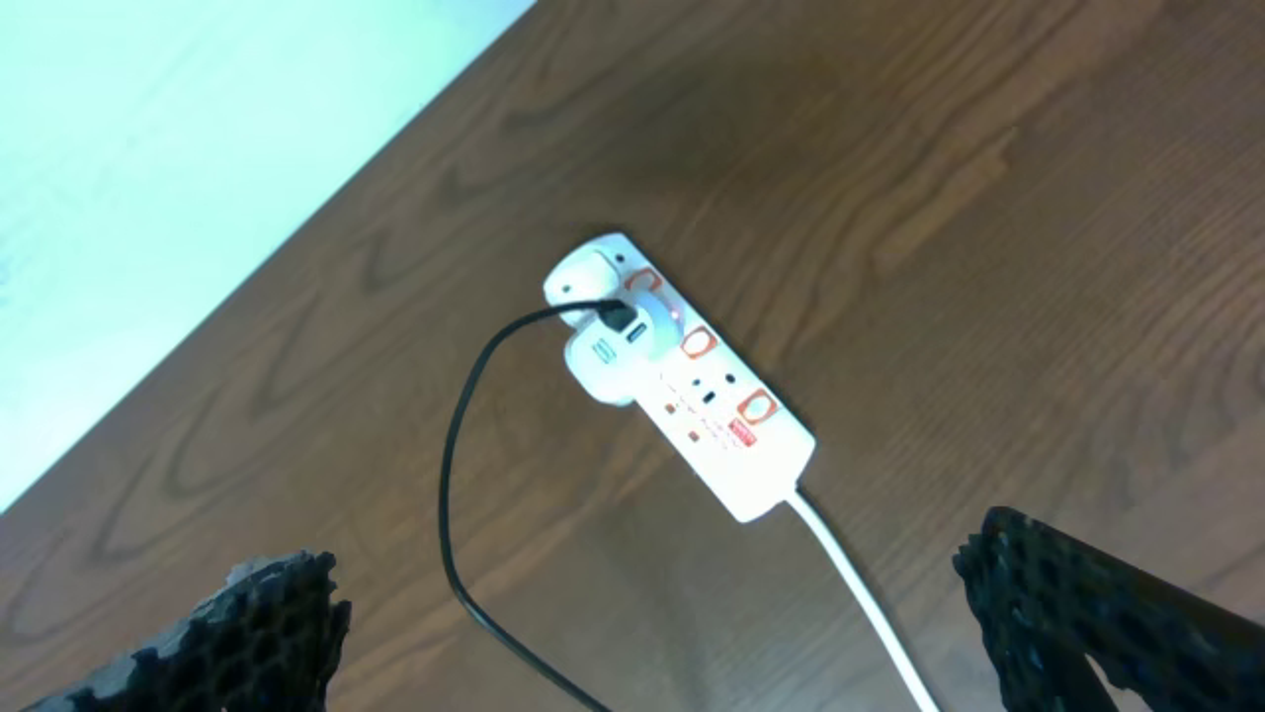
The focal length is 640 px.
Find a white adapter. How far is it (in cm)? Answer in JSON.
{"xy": [653, 356], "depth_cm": 37.8}
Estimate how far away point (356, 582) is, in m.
0.461
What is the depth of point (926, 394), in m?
0.383
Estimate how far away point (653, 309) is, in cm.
37.8
